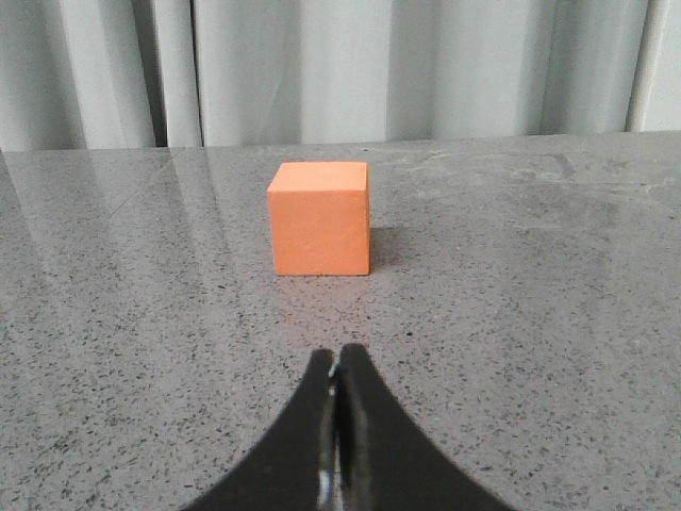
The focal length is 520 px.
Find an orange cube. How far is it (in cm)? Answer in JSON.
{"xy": [317, 199], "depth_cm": 31.8}
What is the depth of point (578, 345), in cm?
26.8
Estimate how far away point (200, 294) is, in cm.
32.7
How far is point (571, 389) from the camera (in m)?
0.240
